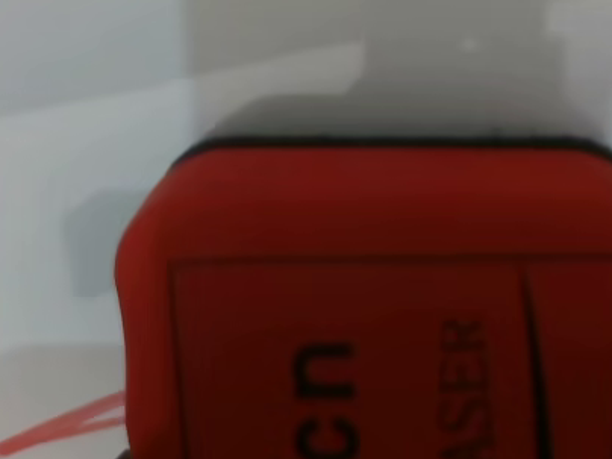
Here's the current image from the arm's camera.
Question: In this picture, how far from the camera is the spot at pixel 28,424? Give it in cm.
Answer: It's roughly 12.0 centimeters from the lens.

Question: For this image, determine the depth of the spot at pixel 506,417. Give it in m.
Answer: About 0.087 meters from the camera.

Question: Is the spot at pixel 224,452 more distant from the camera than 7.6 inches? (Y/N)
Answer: N

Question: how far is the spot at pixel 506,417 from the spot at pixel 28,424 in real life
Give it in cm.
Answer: 6.4 centimeters or so.

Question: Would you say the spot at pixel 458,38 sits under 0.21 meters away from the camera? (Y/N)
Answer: Y

